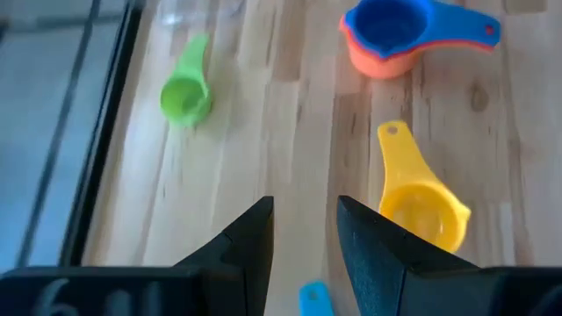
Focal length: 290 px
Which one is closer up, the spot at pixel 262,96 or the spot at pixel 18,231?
spot at pixel 262,96
